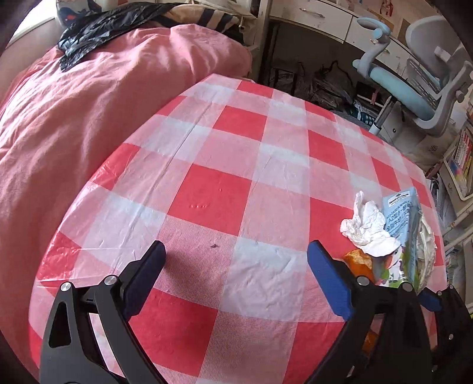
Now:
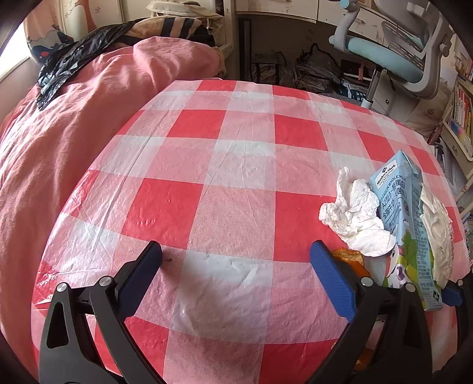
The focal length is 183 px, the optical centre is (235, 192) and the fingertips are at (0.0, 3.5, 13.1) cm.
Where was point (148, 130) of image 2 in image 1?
[193, 117]
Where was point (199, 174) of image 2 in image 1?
[247, 170]
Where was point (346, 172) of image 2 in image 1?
[361, 195]
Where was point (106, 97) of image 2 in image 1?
[148, 74]
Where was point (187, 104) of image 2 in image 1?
[229, 101]
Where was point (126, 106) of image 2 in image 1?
[166, 88]
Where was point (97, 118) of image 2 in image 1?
[137, 93]
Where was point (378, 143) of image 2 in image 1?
[386, 171]
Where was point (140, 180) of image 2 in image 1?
[188, 164]
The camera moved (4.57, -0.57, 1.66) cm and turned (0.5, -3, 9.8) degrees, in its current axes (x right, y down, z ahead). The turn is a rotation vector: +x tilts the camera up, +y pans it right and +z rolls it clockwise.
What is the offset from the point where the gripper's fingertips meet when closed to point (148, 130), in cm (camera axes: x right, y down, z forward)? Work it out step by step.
In image 1: (193, 117)
Lens distortion: too large to triangulate
Estimated depth ≈ 18.3 cm
Right of the camera ≈ -9.9 cm
Down from the camera ≈ -7.1 cm
From the fingertips = (right, down, depth) - fingertips = (-9.9, -7.1, 18.3) - (0.0, 3.5, 13.1) = (-9.9, -10.6, 5.2) cm
Between the fingers? no
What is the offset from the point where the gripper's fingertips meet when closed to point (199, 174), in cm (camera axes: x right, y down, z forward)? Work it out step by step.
In image 1: (247, 170)
Lens distortion: small
Without the rotation = (247, 170) rotated by (-0.5, 3, -9.8) degrees = (253, 169)
Parallax in x = 253 - 199 = 54 px
Pixels from centre = 253 - 235 = 18 px
Depth = (focal length · move right - pixels from centre · move ahead) / parallax = (183 · 4.57 - 18 · 1.66) / 54 = (836.31 - 29.88) / 54 = 806.43 / 54 = 14.9 cm
Right of the camera = (x - centre x) · depth / focal length = (199 - 235) · 14.9 / 183 = -2.9 cm
Down from the camera = (y - centre y) · depth / focal length = (174 - 192) · 14.9 / 183 = -1.5 cm
From the fingertips = (right, down, depth) - fingertips = (-2.9, -1.5, 14.9) - (0.0, 3.5, 13.1) = (-2.9, -5.0, 1.8) cm
Between the fingers? no
